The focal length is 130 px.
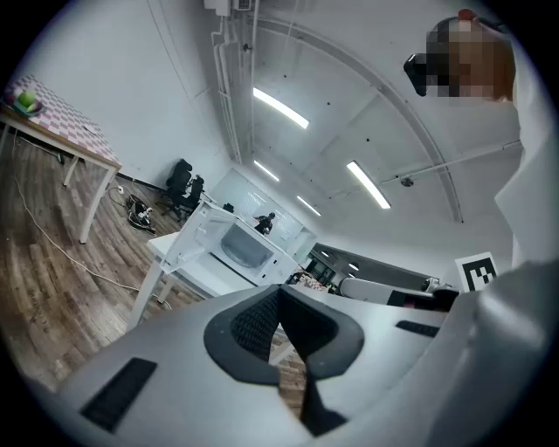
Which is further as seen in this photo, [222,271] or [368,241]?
[368,241]

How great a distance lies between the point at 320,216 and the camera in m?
6.577

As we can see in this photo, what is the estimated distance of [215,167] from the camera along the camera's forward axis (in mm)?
4875

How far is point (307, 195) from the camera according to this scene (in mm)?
6192

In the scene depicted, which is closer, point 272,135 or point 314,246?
point 272,135

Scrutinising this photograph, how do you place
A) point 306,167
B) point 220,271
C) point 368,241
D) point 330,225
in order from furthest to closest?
1. point 330,225
2. point 306,167
3. point 368,241
4. point 220,271

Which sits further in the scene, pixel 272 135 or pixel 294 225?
pixel 294 225

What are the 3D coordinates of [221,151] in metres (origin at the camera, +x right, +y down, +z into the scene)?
(-2.241, -2.691, 4.527)

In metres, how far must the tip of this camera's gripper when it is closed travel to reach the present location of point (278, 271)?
0.629

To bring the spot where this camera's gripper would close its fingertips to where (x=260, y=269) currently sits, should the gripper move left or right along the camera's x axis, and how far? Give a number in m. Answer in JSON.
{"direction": "left", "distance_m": 0.114}

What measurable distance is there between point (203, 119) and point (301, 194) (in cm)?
500.6

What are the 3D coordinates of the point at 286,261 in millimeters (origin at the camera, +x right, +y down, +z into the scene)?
(37, 228, 714)

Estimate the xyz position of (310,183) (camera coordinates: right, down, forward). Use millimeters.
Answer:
(1354, -1610, 5523)

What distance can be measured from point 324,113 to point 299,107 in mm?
695

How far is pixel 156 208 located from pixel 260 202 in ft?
14.307

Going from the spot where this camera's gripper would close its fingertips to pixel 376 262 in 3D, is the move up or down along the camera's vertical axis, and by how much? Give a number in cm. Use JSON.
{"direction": "down", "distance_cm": 112.2}

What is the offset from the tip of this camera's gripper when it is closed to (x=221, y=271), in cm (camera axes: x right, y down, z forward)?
(-30.2, 20.8, 50.3)

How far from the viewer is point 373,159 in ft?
8.382

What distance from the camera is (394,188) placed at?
103.50 inches

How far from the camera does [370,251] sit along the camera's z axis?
11.385 ft

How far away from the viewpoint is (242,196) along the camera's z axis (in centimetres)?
598.8

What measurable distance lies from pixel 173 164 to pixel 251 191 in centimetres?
358.2

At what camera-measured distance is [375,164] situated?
2625 mm

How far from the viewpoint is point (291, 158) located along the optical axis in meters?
4.917

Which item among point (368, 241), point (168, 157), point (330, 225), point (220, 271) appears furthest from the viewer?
point (330, 225)

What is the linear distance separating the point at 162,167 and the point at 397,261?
6390mm

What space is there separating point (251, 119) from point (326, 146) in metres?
2.155
